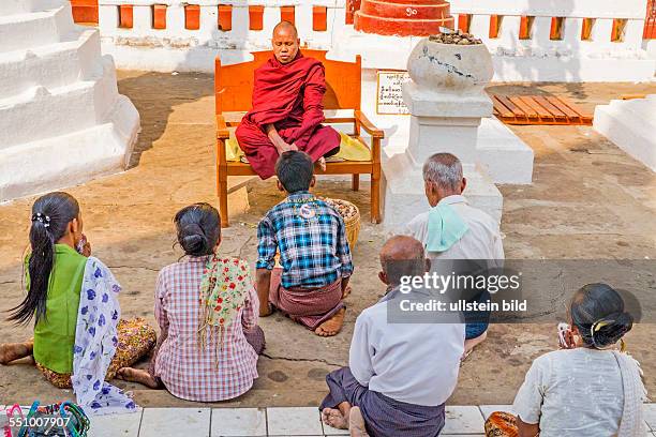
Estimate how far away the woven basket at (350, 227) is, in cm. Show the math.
Opposite edges: (323, 198), (352, 251)
True size ≈ 38.8 cm
Size in the image = √((352 − 323)² + (251 − 198)²) = 60 px
Focal length ≈ 890 px
Distance = focal length × true size / size in the image = 890 × 38.8 / 60 = 575.5 cm
